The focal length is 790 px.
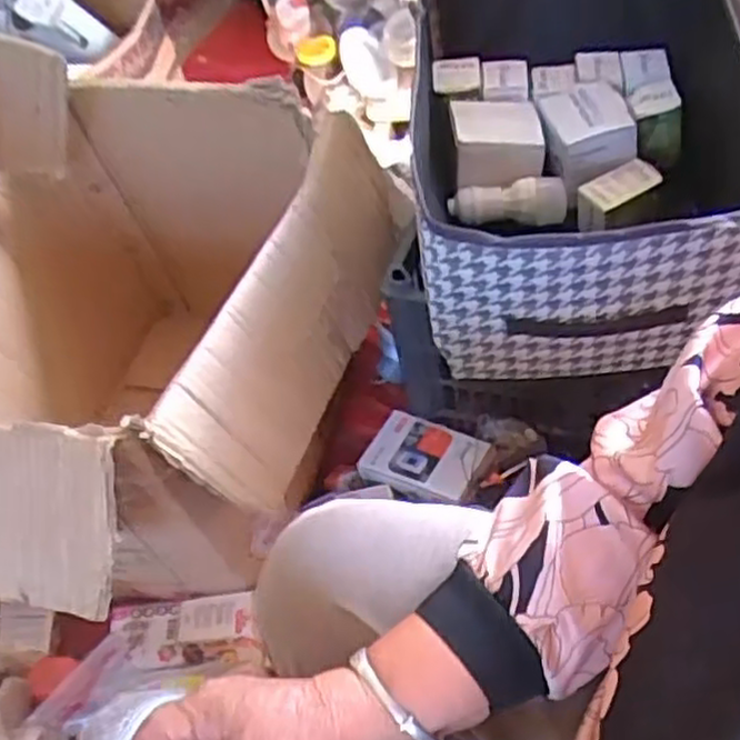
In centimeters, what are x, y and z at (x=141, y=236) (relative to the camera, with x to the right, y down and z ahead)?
(-29.2, -16.4, 122.9)

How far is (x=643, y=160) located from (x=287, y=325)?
0.427 m

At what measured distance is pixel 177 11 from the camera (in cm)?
211.6

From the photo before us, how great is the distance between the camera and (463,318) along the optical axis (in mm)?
711

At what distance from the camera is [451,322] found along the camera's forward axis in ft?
2.375

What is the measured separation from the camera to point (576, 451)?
987mm

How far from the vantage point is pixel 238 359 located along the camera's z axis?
2.489 feet

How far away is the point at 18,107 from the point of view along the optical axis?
1.038m

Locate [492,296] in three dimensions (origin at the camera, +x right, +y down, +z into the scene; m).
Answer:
(0.106, -0.058, 0.676)

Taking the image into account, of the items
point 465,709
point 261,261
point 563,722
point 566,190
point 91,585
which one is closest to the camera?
point 465,709

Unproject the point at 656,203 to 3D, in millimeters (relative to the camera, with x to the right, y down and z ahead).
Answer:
(308, -174, 852)

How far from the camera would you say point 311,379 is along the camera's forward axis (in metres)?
0.834

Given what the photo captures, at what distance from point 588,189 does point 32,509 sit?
1.972ft

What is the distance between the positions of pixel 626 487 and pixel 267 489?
1.546ft

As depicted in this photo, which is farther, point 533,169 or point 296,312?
point 533,169

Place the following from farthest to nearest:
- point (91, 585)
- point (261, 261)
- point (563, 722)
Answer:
point (261, 261)
point (91, 585)
point (563, 722)

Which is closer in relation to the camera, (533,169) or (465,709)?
(465,709)

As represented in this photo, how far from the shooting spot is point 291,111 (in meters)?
0.997

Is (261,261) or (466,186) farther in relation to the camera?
(466,186)

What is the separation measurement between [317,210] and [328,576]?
52.3 cm

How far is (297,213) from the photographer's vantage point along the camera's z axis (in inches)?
33.96

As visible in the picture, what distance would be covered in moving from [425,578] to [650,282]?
34.3 centimetres

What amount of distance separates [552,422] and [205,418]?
17.07 inches
